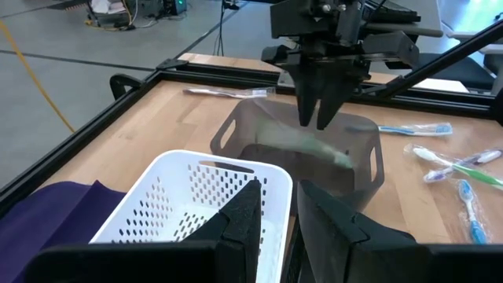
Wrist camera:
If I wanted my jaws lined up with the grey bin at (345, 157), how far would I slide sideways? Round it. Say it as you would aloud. Thirteen centimetres right.
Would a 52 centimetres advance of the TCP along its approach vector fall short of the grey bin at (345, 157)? No.
